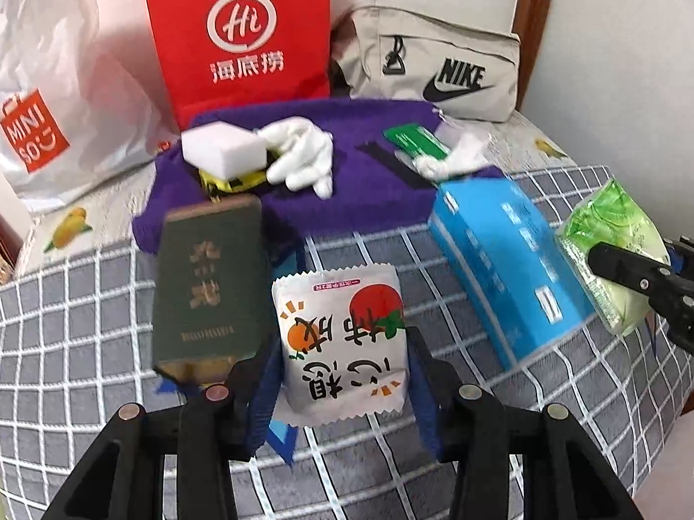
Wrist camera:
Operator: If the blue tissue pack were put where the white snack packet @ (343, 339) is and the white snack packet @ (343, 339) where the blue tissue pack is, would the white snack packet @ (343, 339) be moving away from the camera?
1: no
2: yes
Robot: 2
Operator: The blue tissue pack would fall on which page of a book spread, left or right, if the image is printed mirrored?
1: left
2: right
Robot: 1
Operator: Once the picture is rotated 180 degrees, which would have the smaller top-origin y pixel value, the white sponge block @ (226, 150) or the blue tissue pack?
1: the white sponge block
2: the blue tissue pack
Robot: 2
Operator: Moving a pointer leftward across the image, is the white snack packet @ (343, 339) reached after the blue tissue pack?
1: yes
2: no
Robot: 1
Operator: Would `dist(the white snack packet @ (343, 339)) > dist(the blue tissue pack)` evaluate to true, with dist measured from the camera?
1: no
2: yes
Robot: 1
